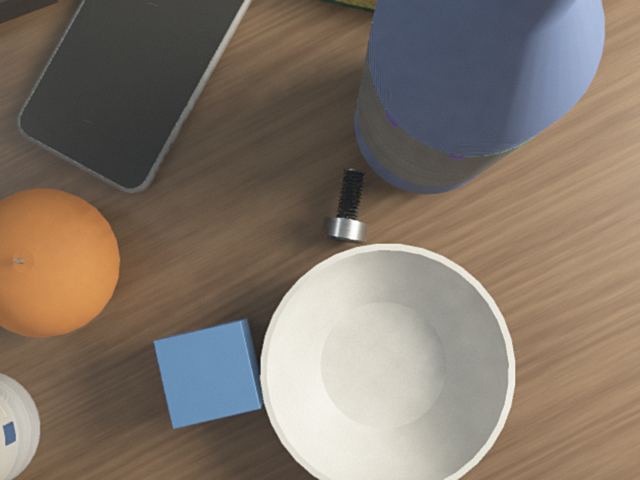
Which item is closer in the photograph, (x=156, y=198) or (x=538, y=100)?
(x=538, y=100)

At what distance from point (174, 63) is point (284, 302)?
13.7 cm

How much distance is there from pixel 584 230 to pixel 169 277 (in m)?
0.215

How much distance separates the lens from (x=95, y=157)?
0.499 metres

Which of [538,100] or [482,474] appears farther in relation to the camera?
[482,474]

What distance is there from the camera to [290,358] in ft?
1.589

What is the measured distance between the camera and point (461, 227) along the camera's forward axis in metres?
0.505

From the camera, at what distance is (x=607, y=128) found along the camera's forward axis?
19.97 inches

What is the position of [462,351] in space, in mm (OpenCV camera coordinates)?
(72, 56, 492)

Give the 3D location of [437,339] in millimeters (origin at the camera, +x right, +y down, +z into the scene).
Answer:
(60, 51, 498)

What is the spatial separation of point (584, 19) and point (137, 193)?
281 millimetres

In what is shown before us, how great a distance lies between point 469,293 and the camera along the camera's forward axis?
474mm

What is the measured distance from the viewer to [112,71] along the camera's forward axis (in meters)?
0.501

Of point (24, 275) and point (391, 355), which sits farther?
point (391, 355)

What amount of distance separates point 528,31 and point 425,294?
24.0 centimetres

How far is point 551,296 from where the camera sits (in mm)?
503

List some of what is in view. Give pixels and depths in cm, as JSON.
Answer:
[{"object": "bolt", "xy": [347, 211], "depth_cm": 48.8}, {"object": "bowl", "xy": [387, 367], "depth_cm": 49.8}]

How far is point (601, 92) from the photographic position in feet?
1.667
